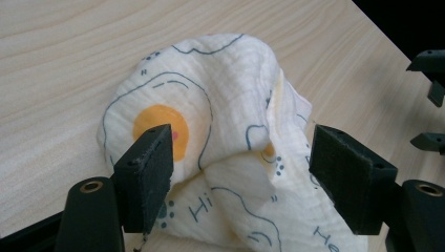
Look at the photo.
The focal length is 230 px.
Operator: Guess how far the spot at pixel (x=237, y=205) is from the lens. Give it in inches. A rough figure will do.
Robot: 4 in
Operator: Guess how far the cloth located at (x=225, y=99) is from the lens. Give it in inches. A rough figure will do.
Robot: 5 in
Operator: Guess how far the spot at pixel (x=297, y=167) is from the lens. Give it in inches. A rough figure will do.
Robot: 6 in
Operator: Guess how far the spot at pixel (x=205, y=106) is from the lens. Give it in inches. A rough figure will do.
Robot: 5 in
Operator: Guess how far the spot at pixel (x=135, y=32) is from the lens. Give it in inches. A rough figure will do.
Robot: 7 in
